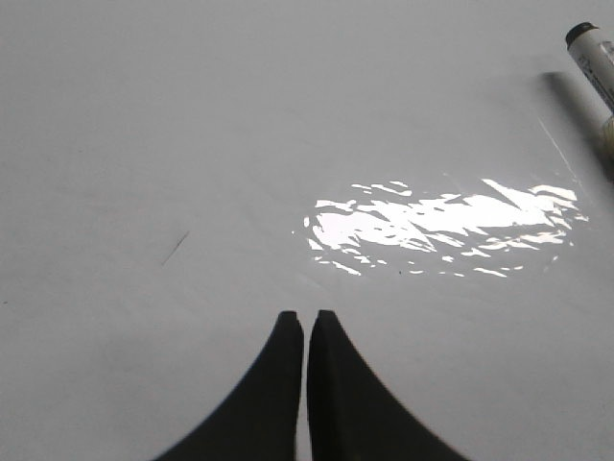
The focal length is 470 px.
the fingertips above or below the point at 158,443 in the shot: above
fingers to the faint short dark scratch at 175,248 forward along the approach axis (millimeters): 82
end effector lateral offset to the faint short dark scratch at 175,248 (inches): left by 2
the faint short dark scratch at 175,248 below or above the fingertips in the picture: above
